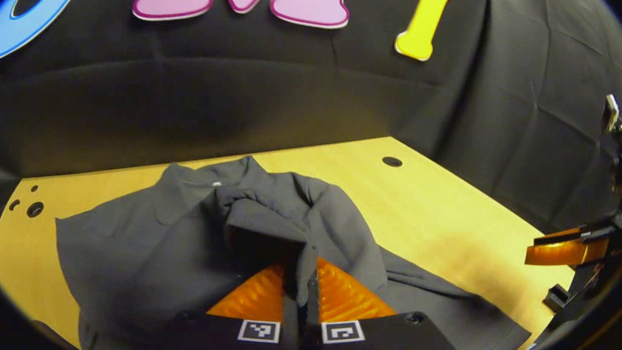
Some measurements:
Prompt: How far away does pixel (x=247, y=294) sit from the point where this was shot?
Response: Looks like 0.096 metres.

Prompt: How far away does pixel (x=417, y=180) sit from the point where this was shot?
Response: Looks like 0.492 metres.

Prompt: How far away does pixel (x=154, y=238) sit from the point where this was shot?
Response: Looks like 0.273 metres.

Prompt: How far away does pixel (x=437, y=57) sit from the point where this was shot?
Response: Looks like 0.498 metres.

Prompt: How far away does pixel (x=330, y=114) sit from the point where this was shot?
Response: Looks like 0.508 metres.

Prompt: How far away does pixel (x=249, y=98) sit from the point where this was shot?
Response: Looks like 0.390 metres.

